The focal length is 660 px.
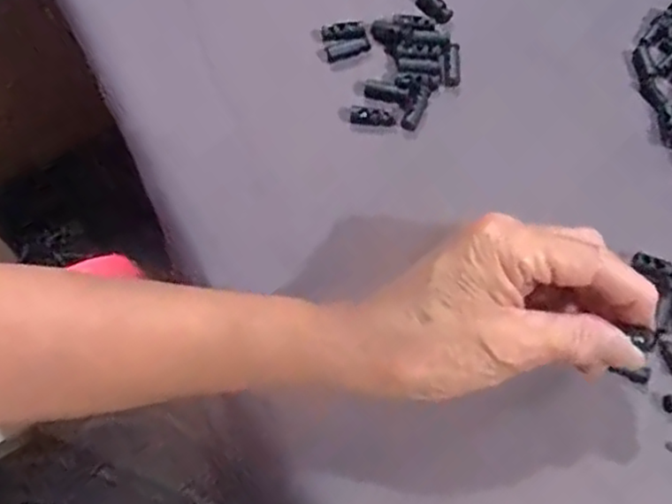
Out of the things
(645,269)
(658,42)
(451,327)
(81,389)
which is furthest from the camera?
(658,42)

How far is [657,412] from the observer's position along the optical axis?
30.3cm

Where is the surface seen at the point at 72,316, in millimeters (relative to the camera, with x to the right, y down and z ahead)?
(-109, 27, 279)

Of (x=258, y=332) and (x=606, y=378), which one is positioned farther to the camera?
(x=606, y=378)

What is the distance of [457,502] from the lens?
292 millimetres

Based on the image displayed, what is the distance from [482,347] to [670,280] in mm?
128

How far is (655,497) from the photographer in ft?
0.940

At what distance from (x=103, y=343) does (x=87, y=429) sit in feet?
0.428

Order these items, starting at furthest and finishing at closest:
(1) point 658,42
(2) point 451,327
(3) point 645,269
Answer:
(1) point 658,42 → (3) point 645,269 → (2) point 451,327

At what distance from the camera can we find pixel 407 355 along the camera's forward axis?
25.3 cm

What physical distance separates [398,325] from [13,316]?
161mm

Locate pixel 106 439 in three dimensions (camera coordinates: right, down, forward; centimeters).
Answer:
(-12.8, 10.5, 37.4)

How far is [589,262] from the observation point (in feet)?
0.838

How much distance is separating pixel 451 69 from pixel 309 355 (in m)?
0.189

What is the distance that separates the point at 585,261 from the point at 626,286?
0.021 metres

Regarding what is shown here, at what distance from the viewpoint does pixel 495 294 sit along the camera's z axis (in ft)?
0.836

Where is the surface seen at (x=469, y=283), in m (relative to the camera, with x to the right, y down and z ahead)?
(0.052, 0.012, 0.253)

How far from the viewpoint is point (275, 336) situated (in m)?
0.266

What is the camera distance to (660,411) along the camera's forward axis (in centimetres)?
30.4

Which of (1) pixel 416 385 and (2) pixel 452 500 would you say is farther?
(2) pixel 452 500

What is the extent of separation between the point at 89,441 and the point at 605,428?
0.898 ft

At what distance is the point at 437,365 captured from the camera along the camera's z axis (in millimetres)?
253

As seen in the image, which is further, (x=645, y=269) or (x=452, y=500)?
(x=645, y=269)
